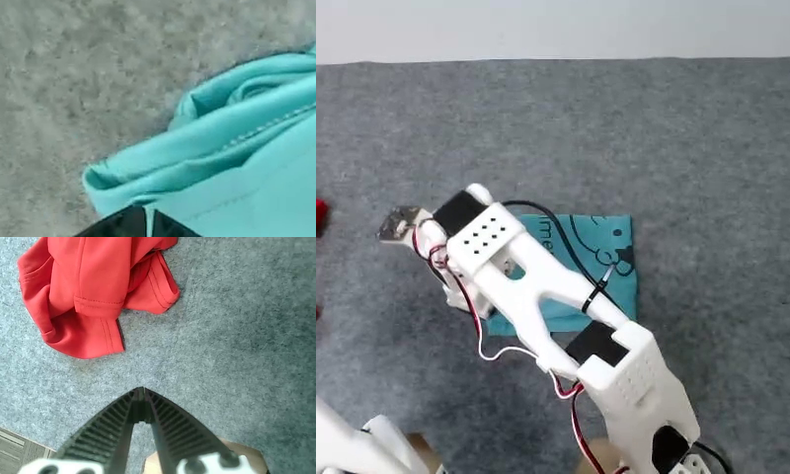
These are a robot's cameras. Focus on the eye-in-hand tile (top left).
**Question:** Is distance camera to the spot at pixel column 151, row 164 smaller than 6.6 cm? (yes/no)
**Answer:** no

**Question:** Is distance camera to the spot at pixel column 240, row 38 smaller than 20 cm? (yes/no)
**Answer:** yes

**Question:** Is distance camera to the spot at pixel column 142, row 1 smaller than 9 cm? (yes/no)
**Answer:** no

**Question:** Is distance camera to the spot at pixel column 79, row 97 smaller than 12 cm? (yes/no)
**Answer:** no

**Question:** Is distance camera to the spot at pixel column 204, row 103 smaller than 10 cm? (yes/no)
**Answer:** no

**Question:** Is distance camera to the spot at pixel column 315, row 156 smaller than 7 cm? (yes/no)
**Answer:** no

